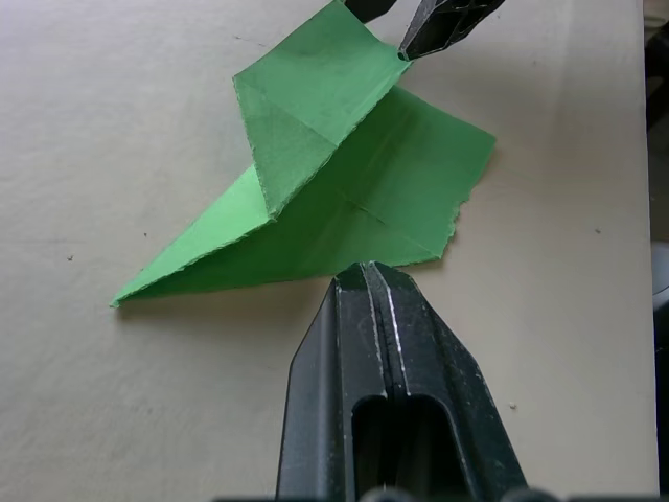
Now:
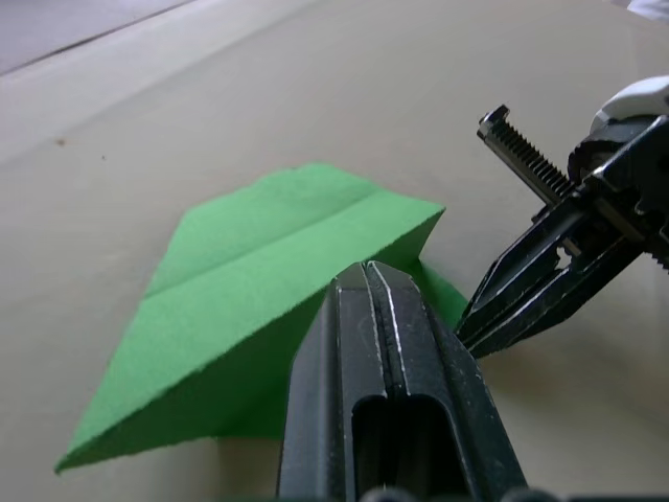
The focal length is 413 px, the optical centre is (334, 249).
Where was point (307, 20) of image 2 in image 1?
out of view
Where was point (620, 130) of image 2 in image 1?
out of view
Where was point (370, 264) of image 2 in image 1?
on the gripper
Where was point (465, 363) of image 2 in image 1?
on the gripper
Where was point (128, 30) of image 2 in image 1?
out of view
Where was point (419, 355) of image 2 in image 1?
on the gripper
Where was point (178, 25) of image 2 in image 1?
out of view
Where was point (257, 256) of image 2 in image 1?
moved
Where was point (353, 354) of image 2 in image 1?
on the gripper
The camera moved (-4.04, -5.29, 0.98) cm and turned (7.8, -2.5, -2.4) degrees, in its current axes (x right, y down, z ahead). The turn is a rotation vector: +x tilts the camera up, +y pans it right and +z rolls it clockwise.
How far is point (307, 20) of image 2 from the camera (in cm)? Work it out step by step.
Match in image 1: out of view, so can't triangulate
Estimated depth: about 28.1 cm
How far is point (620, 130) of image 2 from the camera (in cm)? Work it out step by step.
Match in image 1: out of view, so can't triangulate
Estimated depth: about 14.7 cm
